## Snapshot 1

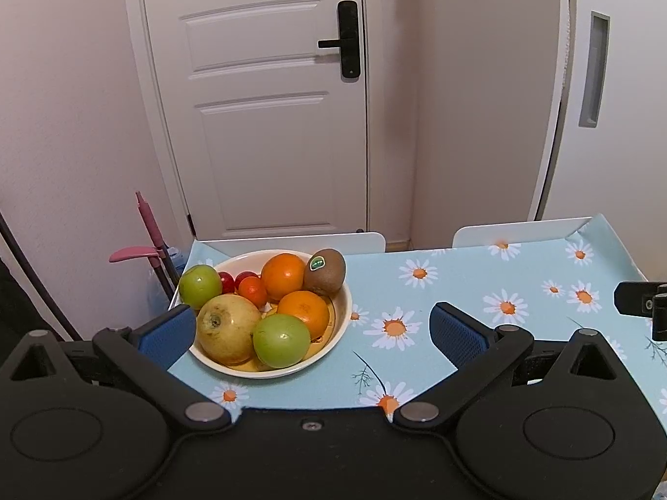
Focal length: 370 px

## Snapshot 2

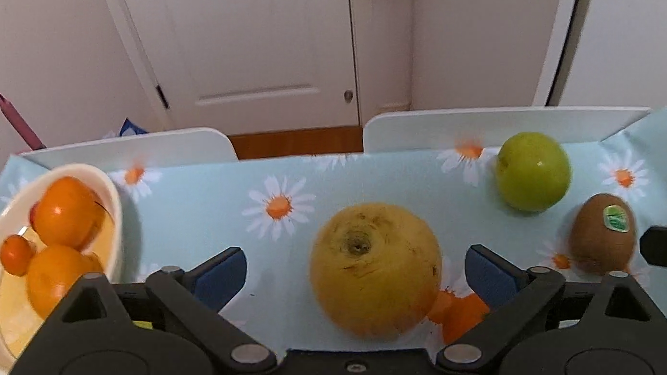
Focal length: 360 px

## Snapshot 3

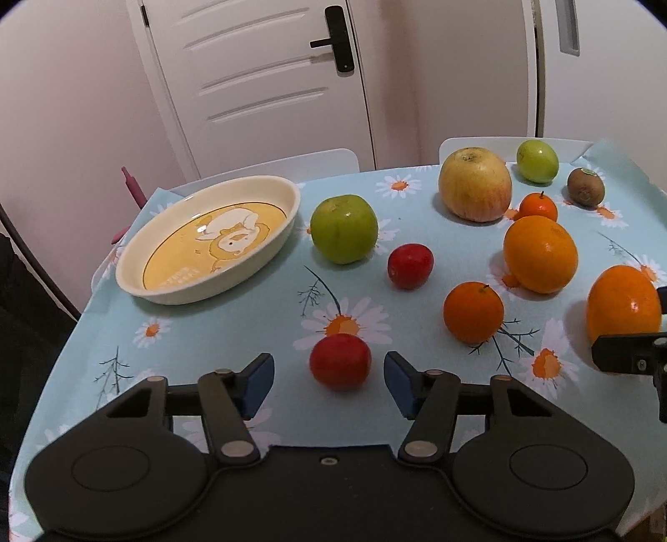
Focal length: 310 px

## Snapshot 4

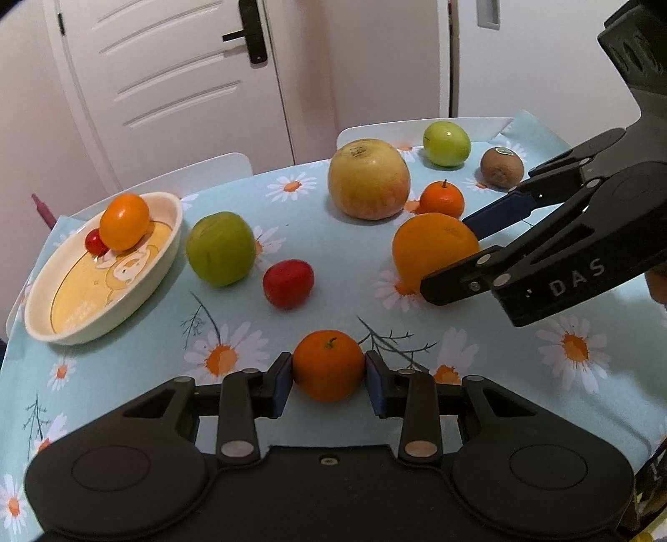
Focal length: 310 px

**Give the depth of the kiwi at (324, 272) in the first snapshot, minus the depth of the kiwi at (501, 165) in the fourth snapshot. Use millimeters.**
145 mm

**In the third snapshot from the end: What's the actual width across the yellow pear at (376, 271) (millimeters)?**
66 mm

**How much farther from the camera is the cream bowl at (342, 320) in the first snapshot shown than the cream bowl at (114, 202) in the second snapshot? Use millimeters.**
168 mm

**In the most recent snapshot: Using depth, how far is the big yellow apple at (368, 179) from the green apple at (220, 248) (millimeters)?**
121 mm

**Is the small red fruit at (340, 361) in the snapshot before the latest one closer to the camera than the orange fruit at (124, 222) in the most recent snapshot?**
yes

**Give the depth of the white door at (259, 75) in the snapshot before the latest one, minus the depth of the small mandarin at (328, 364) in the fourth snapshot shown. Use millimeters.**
824 mm

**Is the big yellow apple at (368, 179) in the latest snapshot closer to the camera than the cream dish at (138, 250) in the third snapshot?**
yes

